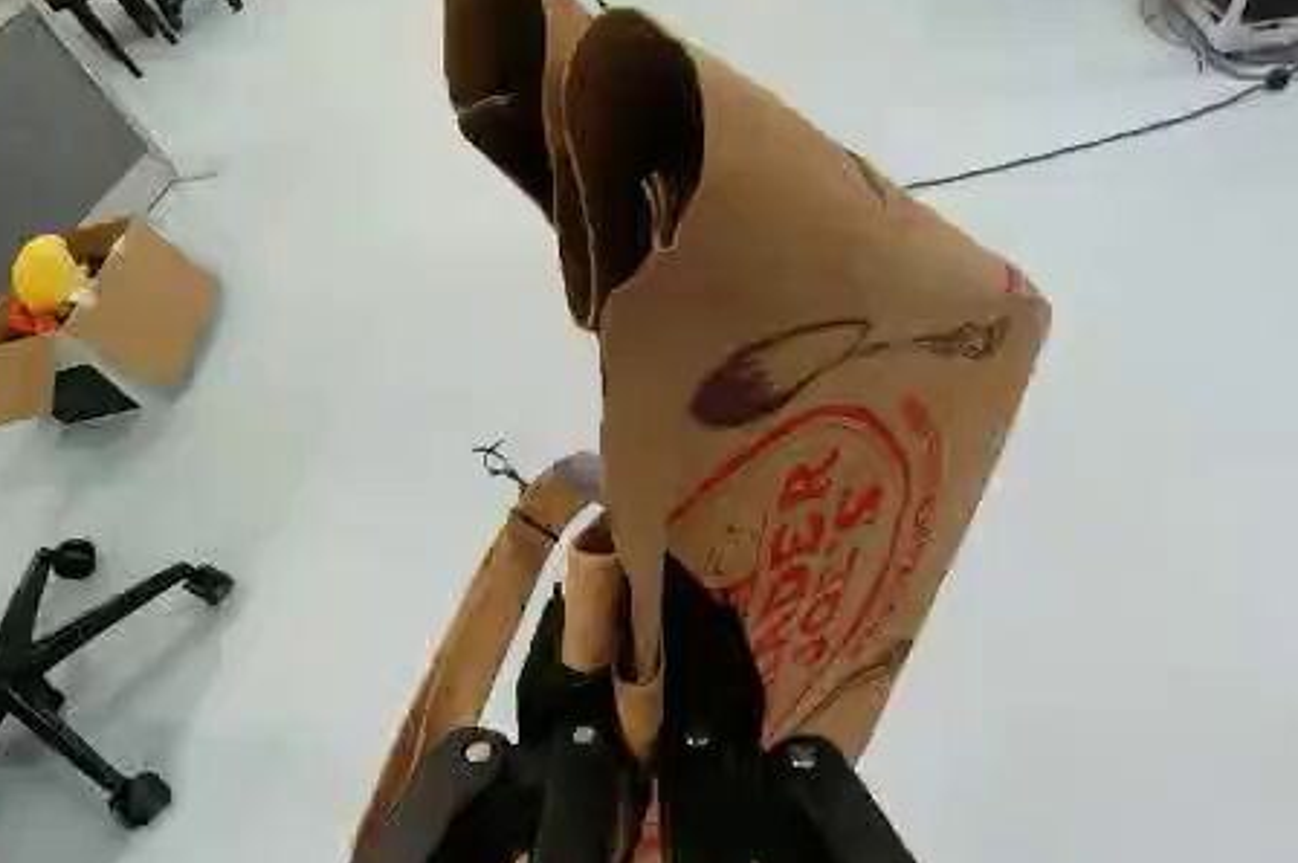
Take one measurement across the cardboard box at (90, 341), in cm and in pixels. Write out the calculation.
Actual size ≈ 57.1 cm
Edges: (14, 421), (179, 250)
Apparent size = √((179 - 14)² + (421 - 250)²) = 238 px
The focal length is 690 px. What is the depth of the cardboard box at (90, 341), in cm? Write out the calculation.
Distance = focal length × actual size / apparent size = 690 × 57.1 / 238 = 165.5 cm
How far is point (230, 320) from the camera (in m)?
1.94
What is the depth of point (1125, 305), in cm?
127.2
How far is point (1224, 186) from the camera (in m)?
1.40
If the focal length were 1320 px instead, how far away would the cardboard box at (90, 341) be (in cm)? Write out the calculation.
Distance = focal length × actual size / apparent size = 1320 × 57.1 / 238 = 316.7 cm
